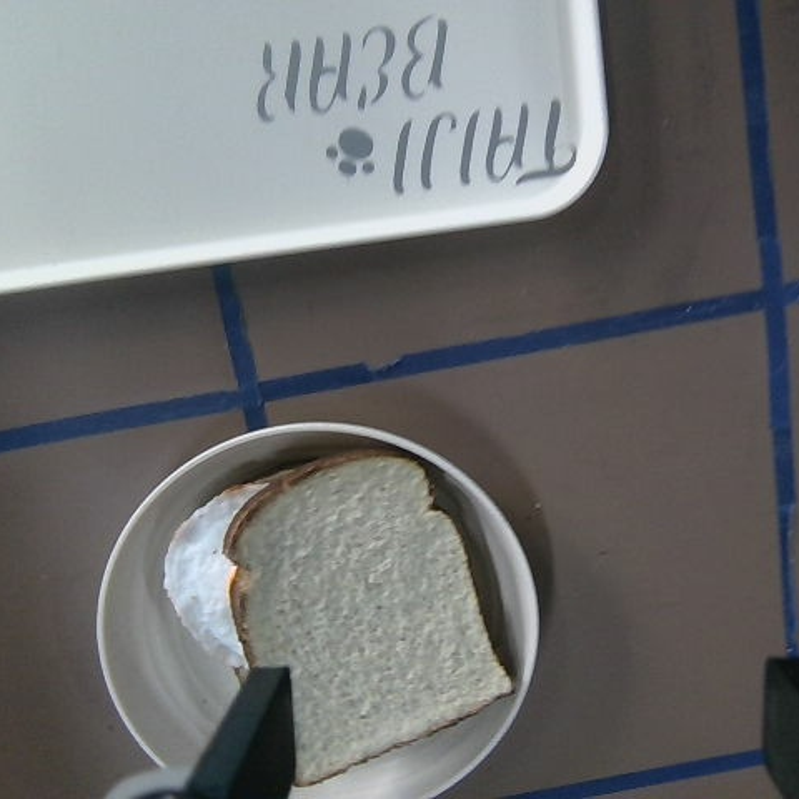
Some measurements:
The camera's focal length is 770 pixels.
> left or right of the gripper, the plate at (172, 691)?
Left.
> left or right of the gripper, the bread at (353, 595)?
Left.
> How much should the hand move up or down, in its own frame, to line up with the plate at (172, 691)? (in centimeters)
Down 10.0 cm.
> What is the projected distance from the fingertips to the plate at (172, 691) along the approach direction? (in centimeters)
20.1 cm.
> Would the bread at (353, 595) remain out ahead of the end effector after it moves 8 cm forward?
Yes.
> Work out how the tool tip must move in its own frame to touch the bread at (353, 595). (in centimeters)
Left 6.2 cm; down 4.2 cm; forward 17.2 cm.
